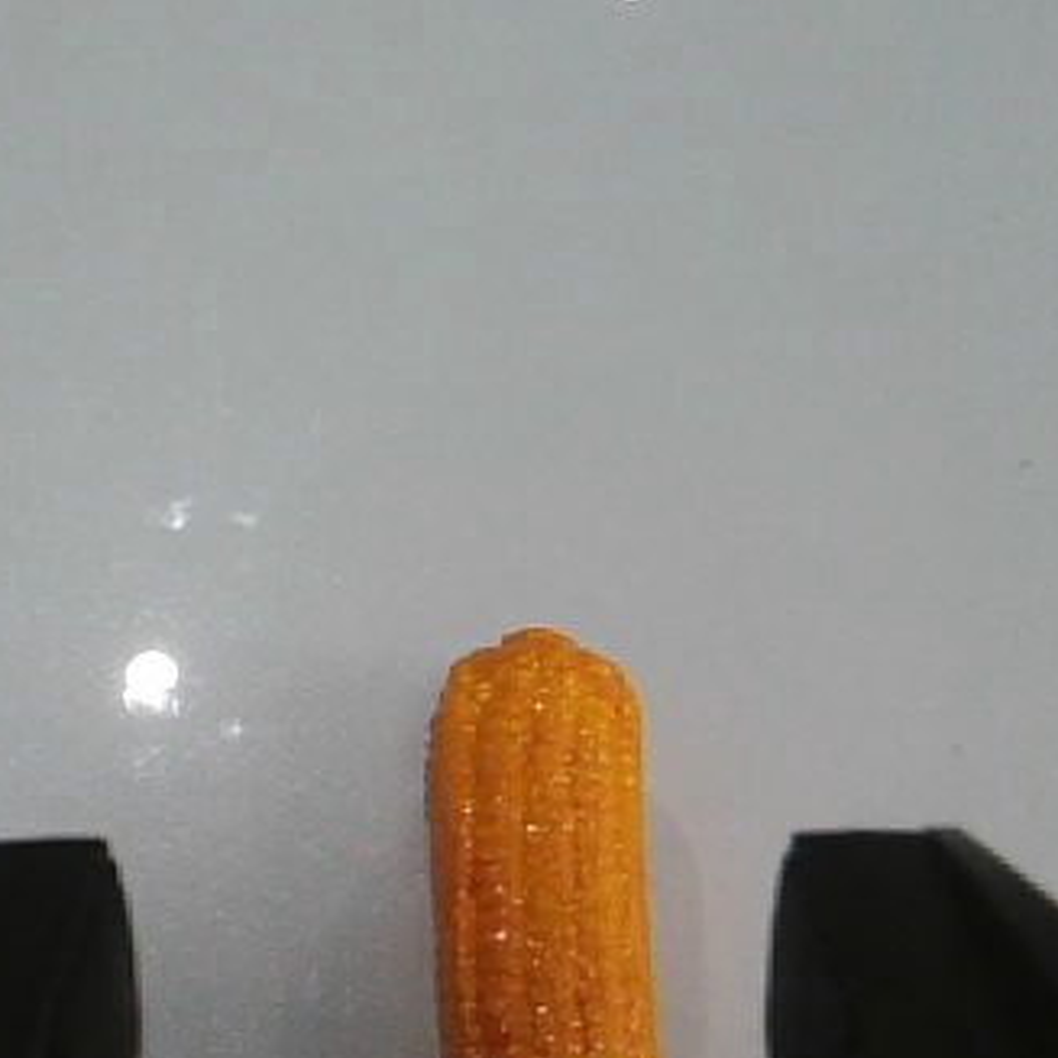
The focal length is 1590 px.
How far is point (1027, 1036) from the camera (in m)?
0.088
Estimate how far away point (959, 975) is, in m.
0.094
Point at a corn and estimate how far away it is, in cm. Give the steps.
Pixel: (548, 1040)
Endpoints: (437, 990), (651, 978)
Size in pixels = sqrt((651 - 437)^2 + (990 - 978)^2) = 214 px
Real size ≈ 4.1 cm
Distance from the camera = focal length * real size / size in pixels = 1590 * 4.1 / 214 = 30.5 cm
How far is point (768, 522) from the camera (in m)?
0.403
